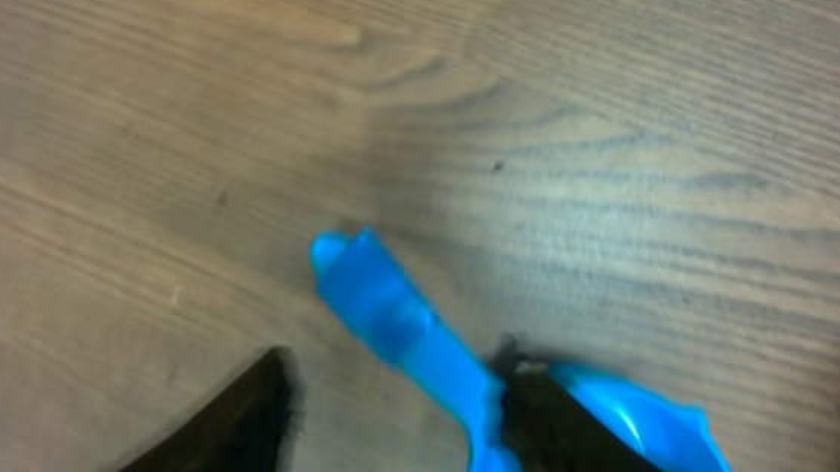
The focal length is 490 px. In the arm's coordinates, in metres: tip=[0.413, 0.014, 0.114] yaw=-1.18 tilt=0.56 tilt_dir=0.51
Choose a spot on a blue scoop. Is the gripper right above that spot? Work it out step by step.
Blue scoop: pixel (368, 291)
Going straight down, the gripper lands at: (421, 306)
Gap right in the picture ~ -0.023 m
Gap up in the picture ~ 0.006 m
Picture right, in the arm's axes = (cos(yaw), sin(yaw)) = (cos(-1.18), sin(-1.18)) = (0.381, -0.925)
Picture up, in the arm's axes = (-sin(yaw), cos(yaw)) = (0.925, 0.381)
Move = gap right * picture right + gap up * picture up = -0.023 * (0.381, -0.925) + 0.006 * (0.925, 0.381) = (-0.003, 0.024) m
New position = tip + move = (0.413, 0.014) + (-0.003, 0.024) = (0.410, 0.038) m
Length of the move = sqrt((-0.003)**2 + 0.024**2) = 0.024 m
Lined up (within 0.02 m)? 0.024 >= 0.02, so no
